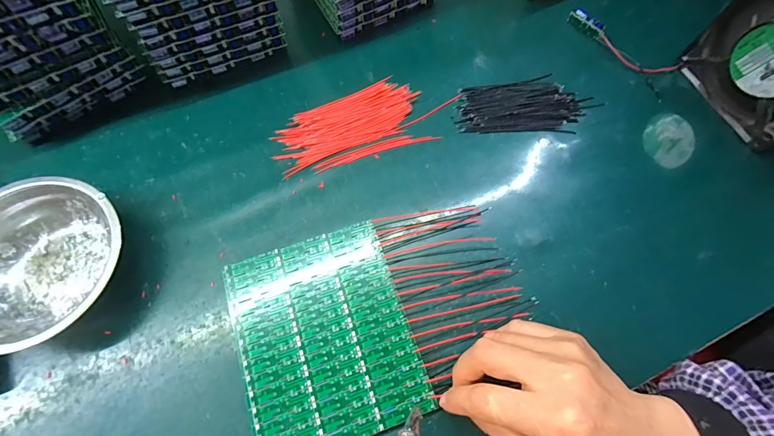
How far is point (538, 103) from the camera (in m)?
0.361
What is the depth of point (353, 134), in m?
0.350
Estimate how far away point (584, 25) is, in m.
0.388
